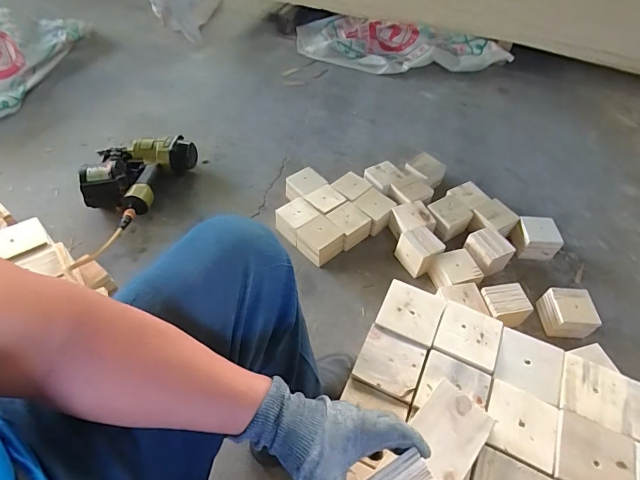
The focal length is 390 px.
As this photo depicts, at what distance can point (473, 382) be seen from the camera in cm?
55.4

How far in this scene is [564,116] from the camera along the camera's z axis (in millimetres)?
1651

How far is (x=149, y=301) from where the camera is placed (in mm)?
423

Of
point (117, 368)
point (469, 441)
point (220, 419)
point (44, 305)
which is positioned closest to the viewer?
point (44, 305)

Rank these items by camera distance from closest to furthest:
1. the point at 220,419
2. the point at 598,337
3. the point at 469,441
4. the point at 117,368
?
the point at 117,368 → the point at 220,419 → the point at 469,441 → the point at 598,337

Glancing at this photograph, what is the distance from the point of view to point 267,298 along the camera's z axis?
467 millimetres

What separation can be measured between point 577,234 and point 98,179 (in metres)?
1.377

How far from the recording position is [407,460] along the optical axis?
1.309ft

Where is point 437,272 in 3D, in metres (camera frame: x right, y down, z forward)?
(0.296, 0.082, 0.988)

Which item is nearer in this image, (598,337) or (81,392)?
(81,392)

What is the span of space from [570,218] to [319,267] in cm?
82.0

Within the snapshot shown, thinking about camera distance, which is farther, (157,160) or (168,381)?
(157,160)

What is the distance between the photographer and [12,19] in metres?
1.721

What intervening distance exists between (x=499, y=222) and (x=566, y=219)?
29.7 cm

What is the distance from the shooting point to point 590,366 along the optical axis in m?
0.584

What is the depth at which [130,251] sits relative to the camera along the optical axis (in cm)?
103.9

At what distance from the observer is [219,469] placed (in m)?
0.736

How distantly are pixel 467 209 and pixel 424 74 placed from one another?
109.9 cm

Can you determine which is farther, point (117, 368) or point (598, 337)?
point (598, 337)

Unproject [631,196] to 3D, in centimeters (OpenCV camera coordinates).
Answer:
(102.1, -14.1, 129.1)

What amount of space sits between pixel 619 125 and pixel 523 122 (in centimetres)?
42.3

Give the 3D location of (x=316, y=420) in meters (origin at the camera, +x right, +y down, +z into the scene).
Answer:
(-0.004, 0.177, 0.386)

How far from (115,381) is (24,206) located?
111.1 cm
